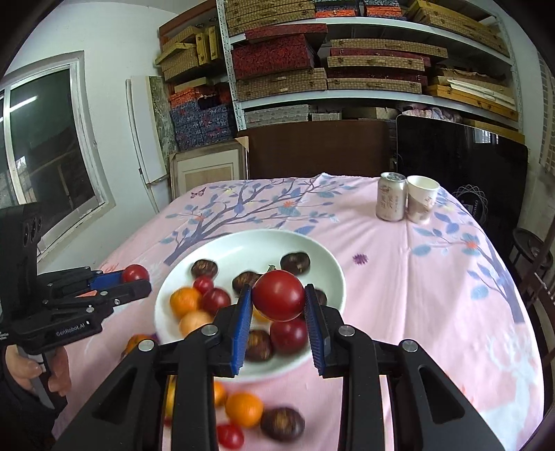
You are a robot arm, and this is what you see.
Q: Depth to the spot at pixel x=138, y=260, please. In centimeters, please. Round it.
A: around 40 centimeters
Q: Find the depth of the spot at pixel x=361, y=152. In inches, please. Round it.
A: around 41 inches
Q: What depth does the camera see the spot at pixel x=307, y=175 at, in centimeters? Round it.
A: around 121 centimeters
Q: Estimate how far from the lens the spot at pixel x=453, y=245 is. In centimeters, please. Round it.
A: around 29 centimeters
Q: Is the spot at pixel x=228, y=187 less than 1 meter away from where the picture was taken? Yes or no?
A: yes
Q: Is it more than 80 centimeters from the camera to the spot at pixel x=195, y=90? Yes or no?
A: yes
